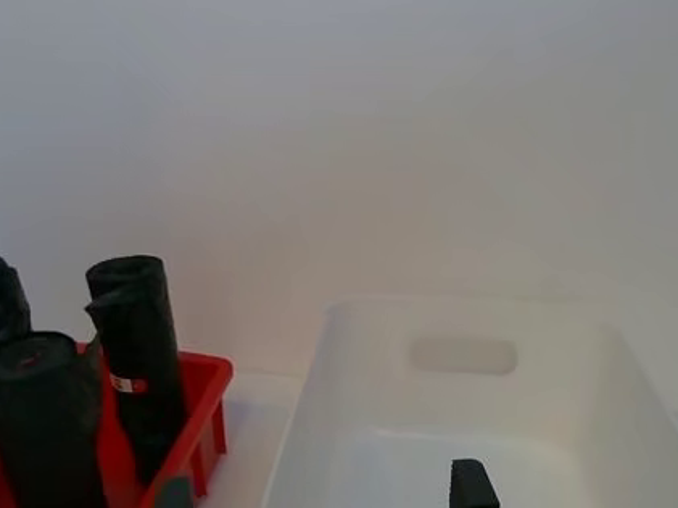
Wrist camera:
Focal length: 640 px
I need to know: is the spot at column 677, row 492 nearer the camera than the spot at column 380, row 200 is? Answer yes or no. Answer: Yes.
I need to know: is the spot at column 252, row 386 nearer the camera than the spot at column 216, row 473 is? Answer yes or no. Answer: No.
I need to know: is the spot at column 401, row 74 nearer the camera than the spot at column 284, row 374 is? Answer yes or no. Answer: Yes.
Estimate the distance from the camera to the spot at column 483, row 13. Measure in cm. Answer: About 43.0 cm.
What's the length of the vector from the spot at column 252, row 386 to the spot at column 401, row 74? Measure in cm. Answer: About 29.1 cm.
